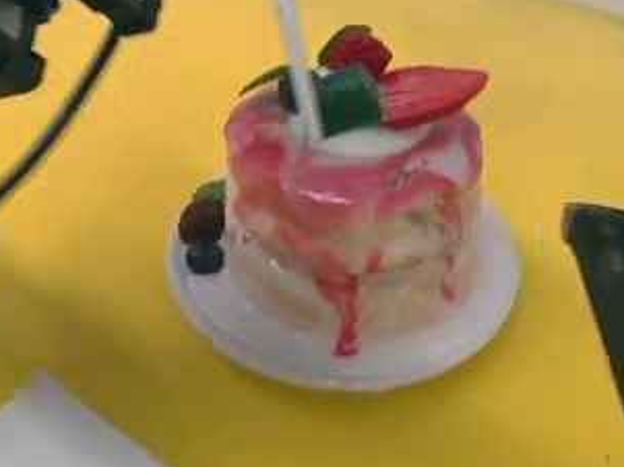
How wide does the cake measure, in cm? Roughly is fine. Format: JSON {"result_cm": 8}
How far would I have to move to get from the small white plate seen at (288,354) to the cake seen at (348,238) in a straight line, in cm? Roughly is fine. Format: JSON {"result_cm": 5}
